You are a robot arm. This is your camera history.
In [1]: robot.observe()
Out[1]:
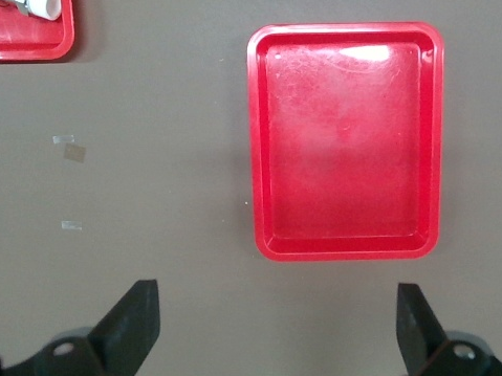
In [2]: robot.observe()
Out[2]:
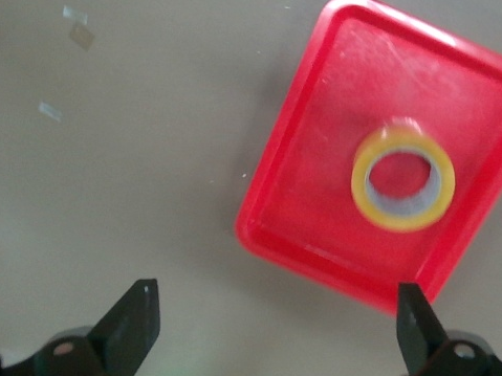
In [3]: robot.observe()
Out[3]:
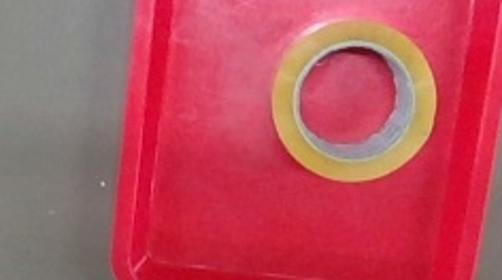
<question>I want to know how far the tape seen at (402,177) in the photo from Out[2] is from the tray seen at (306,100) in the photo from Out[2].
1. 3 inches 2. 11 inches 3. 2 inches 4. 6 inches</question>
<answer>4. 6 inches</answer>
